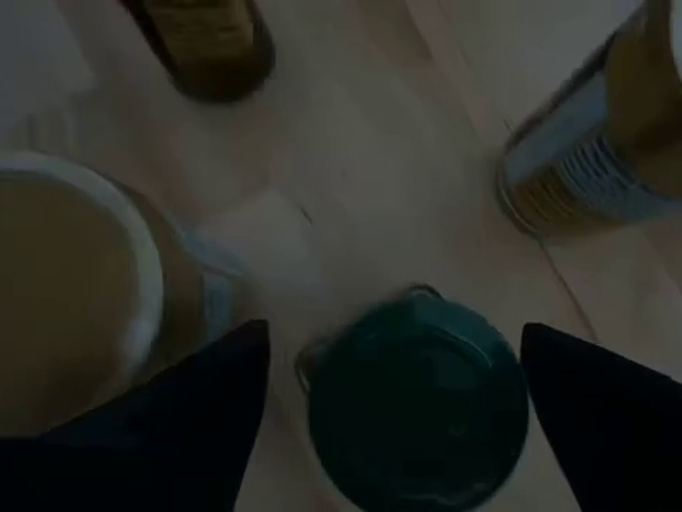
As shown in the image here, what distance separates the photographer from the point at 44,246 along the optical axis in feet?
0.290

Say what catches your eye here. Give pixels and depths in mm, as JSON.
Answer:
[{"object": "green-lidded jar", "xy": [415, 401], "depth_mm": 89}]

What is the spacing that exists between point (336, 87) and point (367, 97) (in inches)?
0.58

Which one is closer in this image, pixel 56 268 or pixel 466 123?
pixel 56 268

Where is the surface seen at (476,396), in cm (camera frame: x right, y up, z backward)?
(2.6, -2.7, -8.8)

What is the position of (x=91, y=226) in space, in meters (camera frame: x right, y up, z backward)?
(-0.047, 0.006, -0.089)

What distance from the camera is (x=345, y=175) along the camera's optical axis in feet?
0.670

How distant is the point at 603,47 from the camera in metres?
0.128

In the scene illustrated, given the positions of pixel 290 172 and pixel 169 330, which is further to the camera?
pixel 290 172

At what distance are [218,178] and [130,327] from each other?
126 mm

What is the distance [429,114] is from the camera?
8.23 inches

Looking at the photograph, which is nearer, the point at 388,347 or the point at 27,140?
the point at 388,347

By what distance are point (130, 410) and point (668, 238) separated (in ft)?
0.760

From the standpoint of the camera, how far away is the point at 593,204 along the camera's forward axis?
0.486ft

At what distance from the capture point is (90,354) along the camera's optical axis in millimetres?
85

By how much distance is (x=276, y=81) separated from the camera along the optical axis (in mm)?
208

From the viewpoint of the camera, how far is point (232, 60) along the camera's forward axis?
0.173m

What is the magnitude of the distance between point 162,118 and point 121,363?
0.488ft
